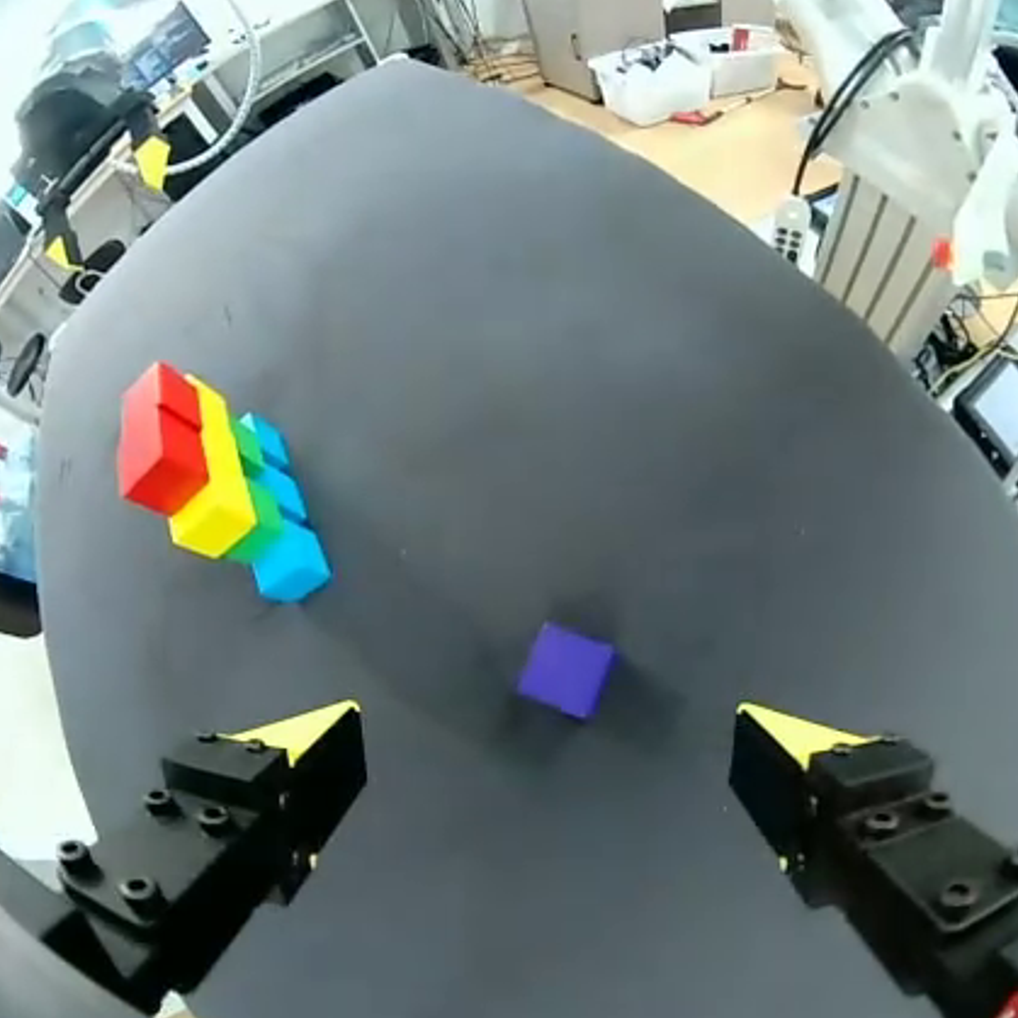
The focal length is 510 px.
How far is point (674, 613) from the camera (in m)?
0.223
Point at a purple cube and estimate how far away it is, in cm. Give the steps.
Pixel: (569, 669)
Endpoints: (531, 658), (604, 686)
Size in pixels = √((604 − 531)² + (686 − 658)²) = 78 px
Real size ≈ 3.1 cm
Distance from the camera = focal length × real size ÷ size in pixels = 510 × 3.1 ÷ 78 = 20.3 cm
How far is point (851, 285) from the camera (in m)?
0.513
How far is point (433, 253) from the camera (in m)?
0.318
